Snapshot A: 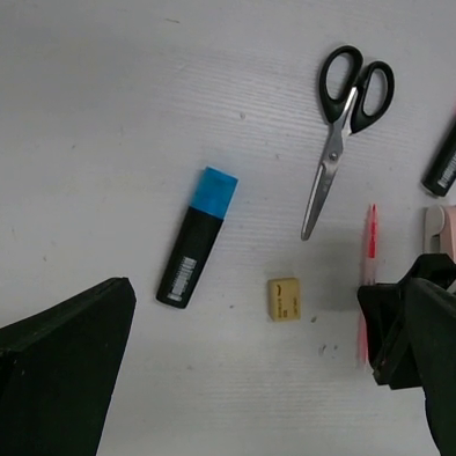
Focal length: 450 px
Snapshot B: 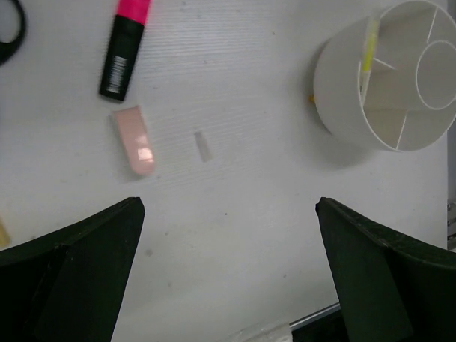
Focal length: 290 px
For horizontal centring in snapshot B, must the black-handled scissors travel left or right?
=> Right.
